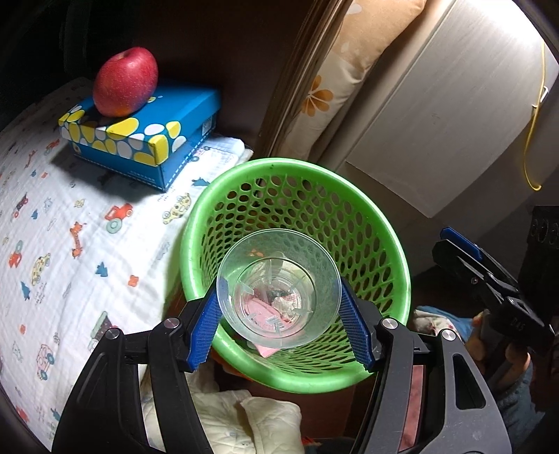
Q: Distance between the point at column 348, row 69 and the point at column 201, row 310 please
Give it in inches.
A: About 23.2 inches apart.
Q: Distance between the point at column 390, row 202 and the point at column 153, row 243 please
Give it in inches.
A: About 25.1 inches apart.
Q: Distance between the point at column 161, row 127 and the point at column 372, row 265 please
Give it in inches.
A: About 12.7 inches apart.
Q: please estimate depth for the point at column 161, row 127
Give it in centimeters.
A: Looks like 18.5 centimeters.
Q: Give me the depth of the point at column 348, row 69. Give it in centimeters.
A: I'd say 42.3 centimeters.
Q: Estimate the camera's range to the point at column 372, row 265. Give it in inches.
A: About 11.4 inches.
